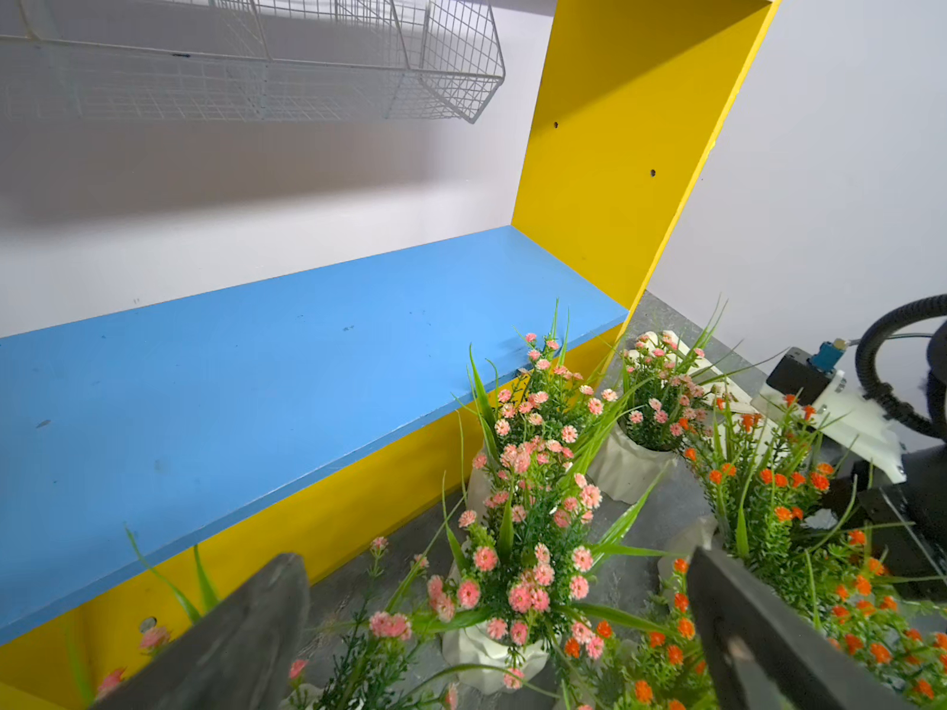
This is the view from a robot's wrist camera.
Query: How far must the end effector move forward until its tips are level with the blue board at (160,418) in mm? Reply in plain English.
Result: Along the gripper's pointing direction, the blue board at (160,418) lies ahead of the fingertips by 144 millimetres.
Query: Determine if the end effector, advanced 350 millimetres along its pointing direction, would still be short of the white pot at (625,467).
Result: No.
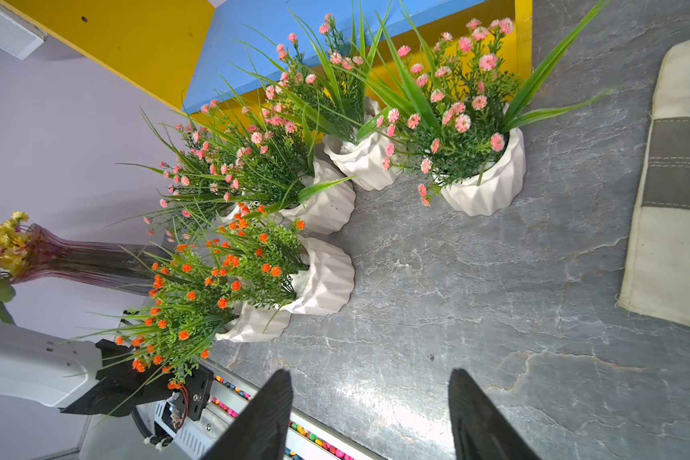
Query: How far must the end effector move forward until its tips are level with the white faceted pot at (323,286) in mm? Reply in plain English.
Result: Along the gripper's pointing direction, the white faceted pot at (323,286) lies ahead of the fingertips by 188 millimetres.
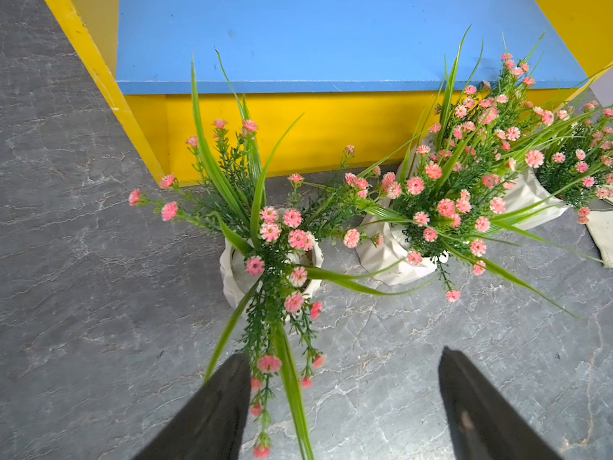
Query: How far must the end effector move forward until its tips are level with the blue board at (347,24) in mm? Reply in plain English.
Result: Along the gripper's pointing direction, the blue board at (347,24) lies ahead of the fingertips by 261 millimetres.
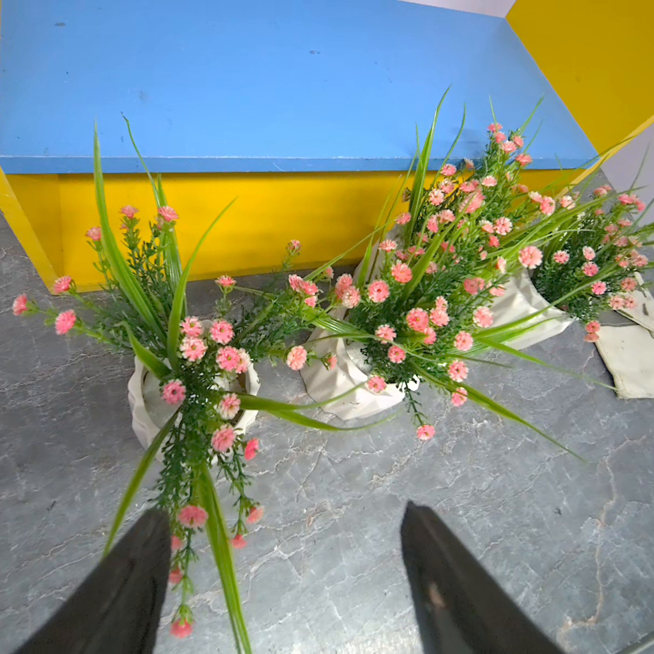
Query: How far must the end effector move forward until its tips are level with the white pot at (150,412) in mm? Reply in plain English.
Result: Along the gripper's pointing direction, the white pot at (150,412) lies ahead of the fingertips by 115 millimetres.
